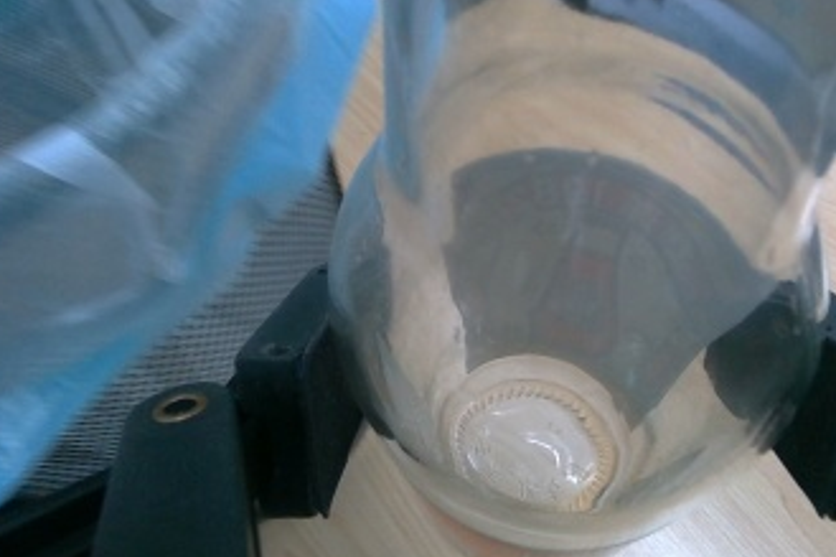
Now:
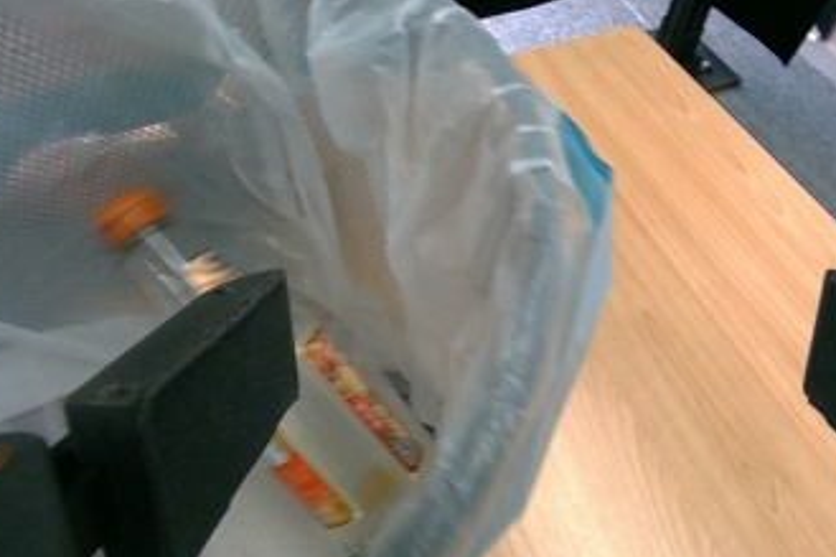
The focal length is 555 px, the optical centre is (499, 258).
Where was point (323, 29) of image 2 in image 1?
out of view
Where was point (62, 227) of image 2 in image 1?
out of view
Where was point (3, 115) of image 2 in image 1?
out of view
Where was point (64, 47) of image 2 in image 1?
out of view
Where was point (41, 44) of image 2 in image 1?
out of view
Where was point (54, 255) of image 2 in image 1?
out of view
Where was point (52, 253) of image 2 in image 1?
out of view
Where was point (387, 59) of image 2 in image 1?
out of view
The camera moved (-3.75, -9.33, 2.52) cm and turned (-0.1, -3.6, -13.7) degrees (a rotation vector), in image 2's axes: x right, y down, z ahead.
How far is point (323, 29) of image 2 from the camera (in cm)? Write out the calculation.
Match in image 1: out of view, so can't triangulate
Estimated depth ~ 18.7 cm
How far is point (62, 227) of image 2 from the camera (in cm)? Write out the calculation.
Match in image 1: out of view, so can't triangulate
Estimated depth ~ 24.0 cm
